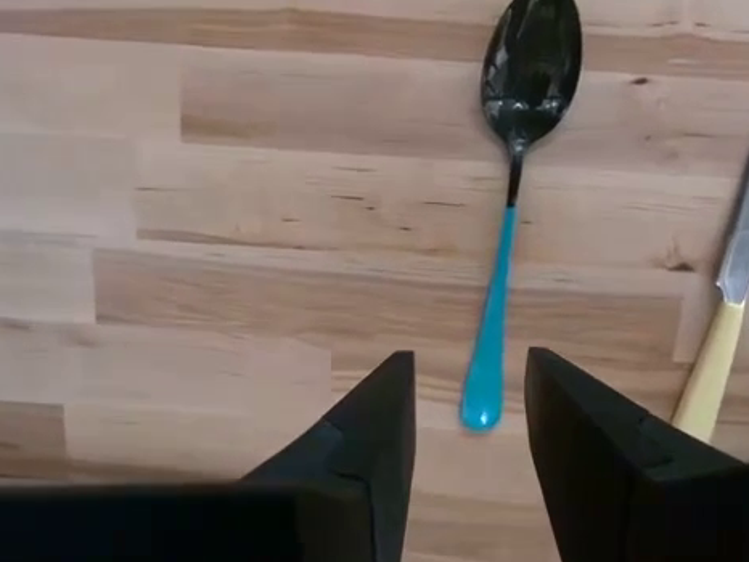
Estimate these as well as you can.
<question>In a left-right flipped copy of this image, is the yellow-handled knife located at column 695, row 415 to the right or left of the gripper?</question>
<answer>Left</answer>
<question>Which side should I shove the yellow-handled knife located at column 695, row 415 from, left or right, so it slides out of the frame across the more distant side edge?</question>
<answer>Right</answer>
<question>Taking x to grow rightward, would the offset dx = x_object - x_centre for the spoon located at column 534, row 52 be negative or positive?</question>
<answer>Positive</answer>
